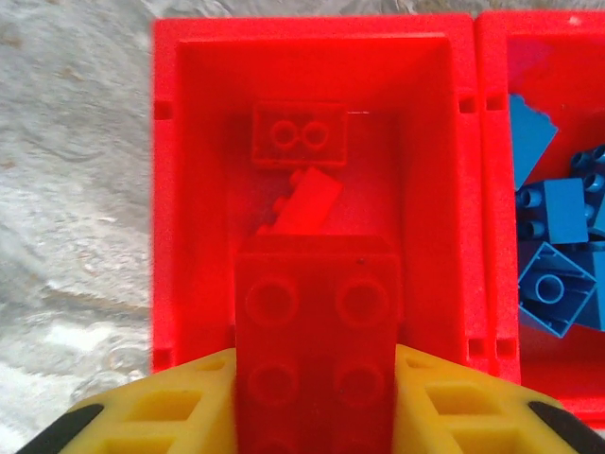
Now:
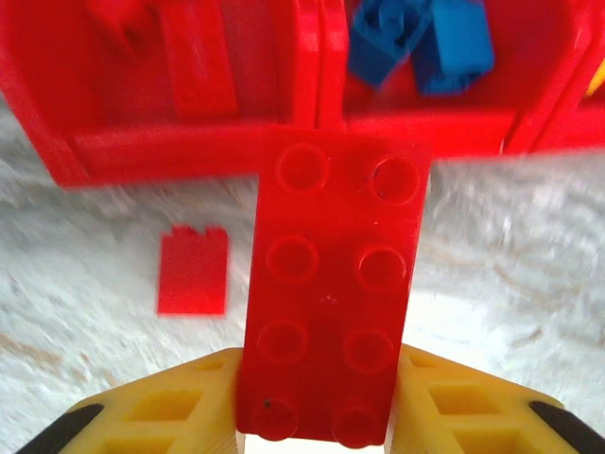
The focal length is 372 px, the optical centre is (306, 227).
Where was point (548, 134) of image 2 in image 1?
out of view
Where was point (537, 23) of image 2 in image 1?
out of view
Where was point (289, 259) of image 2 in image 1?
moved
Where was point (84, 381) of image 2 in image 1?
out of view
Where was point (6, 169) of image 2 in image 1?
hidden
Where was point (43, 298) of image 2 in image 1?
out of view
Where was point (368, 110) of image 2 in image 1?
hidden
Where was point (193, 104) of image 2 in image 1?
hidden
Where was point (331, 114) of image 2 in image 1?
hidden
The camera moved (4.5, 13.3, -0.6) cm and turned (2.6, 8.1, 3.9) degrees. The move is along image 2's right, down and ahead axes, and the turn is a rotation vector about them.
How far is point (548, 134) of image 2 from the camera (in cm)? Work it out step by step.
Match in image 1: out of view, so can't triangulate
Depth by eye ≈ 19.1 cm
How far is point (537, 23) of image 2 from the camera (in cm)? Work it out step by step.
Match in image 1: out of view, so can't triangulate
Depth by eye ≈ 17.6 cm
